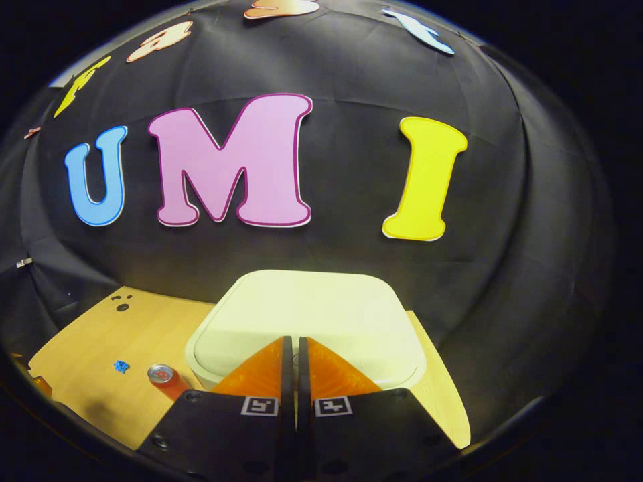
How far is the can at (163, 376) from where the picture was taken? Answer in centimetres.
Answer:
About 21 centimetres.
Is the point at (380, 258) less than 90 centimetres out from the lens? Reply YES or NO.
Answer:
YES
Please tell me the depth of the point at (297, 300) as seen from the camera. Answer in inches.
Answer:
9 inches or so.
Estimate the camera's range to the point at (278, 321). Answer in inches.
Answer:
Its depth is about 8 inches.
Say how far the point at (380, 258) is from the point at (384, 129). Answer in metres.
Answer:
roughly 0.30 metres
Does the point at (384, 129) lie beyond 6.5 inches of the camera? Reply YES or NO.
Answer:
YES
